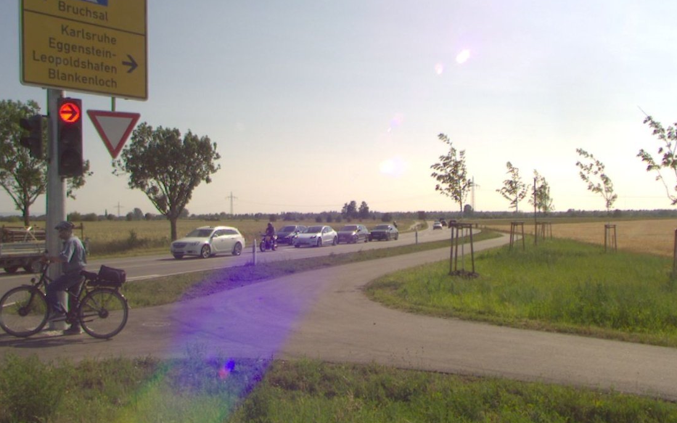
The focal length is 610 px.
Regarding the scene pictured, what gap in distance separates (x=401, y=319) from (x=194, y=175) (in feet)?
126

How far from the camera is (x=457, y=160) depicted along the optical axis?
21.8 metres

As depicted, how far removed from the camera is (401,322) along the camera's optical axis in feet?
36.7

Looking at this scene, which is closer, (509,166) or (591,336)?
(591,336)

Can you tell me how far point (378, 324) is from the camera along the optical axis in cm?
1102

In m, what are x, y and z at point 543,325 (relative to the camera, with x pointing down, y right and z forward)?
(1.99, 3.68, 11.11)

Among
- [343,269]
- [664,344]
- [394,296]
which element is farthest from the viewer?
[343,269]

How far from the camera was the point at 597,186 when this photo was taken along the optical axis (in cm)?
3735

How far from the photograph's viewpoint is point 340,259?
27.7 m

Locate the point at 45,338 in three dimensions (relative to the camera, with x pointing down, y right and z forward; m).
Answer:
(1.75, -4.19, 8.38)

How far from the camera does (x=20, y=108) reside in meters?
36.6

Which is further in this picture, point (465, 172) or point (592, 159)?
point (592, 159)

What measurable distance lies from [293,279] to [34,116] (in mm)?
24924

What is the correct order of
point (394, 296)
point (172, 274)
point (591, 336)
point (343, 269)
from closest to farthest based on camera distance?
point (591, 336) → point (394, 296) → point (172, 274) → point (343, 269)

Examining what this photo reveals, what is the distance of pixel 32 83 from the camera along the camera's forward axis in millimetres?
8634

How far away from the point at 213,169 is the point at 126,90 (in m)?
44.0

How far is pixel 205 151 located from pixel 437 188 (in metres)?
31.8

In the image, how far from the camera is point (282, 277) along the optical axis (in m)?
20.2

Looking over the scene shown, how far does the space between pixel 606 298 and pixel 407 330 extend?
609cm

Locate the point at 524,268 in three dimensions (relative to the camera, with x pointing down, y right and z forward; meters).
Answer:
(2.27, 7.59, 25.27)

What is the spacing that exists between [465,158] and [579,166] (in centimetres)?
1877

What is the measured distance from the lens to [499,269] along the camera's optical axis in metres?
24.0

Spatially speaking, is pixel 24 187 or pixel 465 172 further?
pixel 24 187
